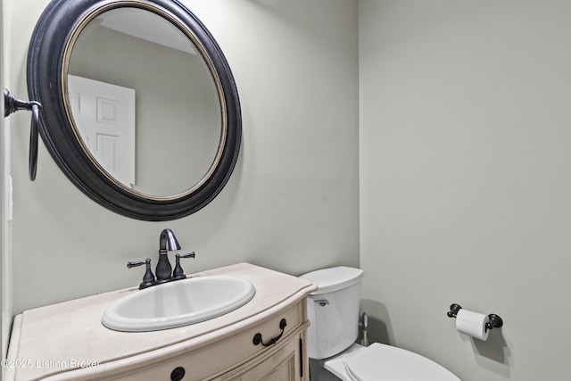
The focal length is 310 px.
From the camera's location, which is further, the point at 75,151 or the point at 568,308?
the point at 568,308

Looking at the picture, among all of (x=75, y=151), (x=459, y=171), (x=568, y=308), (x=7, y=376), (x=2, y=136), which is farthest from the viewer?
(x=459, y=171)

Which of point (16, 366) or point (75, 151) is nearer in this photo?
point (16, 366)

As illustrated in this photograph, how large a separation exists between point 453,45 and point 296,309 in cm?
154

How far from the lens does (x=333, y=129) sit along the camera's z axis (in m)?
1.86

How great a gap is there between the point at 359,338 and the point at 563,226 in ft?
4.05

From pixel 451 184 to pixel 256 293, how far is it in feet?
3.94

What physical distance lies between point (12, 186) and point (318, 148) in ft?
4.40

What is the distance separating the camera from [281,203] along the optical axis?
1572 millimetres

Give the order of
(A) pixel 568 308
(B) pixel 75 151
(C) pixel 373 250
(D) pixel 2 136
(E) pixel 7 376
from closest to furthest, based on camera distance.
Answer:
(D) pixel 2 136
(E) pixel 7 376
(B) pixel 75 151
(A) pixel 568 308
(C) pixel 373 250

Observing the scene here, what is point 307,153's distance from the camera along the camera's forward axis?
5.59 ft

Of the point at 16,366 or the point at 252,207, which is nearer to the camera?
the point at 16,366

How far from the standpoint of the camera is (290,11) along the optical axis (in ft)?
5.33

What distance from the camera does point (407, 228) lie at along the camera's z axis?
5.92 ft

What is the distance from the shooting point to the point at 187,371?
0.73 metres

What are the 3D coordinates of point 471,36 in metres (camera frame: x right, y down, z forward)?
(0.93, -0.77, 1.54)

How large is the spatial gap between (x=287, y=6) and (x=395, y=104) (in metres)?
0.82

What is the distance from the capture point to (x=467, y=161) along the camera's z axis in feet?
5.10

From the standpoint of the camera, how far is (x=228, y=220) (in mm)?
1357

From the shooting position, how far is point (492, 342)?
1.48 m

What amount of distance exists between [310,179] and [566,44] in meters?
1.25

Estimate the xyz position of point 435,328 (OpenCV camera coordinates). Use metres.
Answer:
(0.82, 0.75, 1.67)

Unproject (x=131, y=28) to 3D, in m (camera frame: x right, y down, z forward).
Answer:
(-0.56, -0.59, 1.11)
